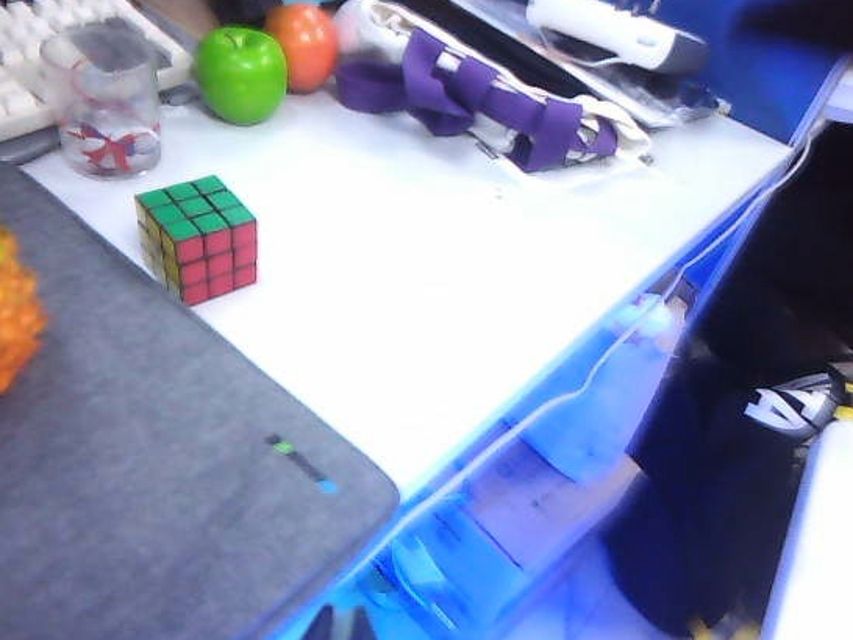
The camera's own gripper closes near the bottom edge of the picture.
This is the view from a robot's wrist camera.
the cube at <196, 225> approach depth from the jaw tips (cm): 35.9
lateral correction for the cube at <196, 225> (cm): 13.0 to the left
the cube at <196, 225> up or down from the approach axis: down
